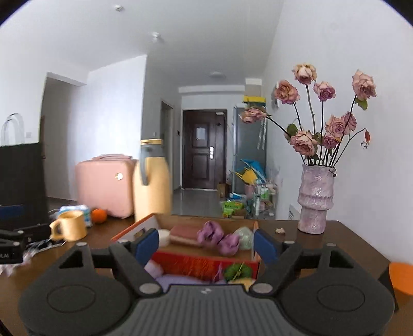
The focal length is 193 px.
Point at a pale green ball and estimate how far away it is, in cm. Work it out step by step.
Position in the image: (244, 238)
Opposite edges: (240, 227), (250, 250)
Apparent size = √((250 - 240)² + (250 - 227)²) = 25 px
Real size ≈ 6.8 cm
Distance = focal length × real size / apparent size = 193 × 6.8 / 25 = 52.5 cm
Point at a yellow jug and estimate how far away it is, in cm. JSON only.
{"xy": [152, 181], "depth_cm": 63.0}
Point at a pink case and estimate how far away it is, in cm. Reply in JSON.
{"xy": [106, 186], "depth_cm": 69.7}
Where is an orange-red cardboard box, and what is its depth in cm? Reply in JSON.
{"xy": [204, 267], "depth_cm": 35.1}
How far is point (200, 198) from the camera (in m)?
4.28
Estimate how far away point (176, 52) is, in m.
2.59
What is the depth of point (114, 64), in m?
2.70
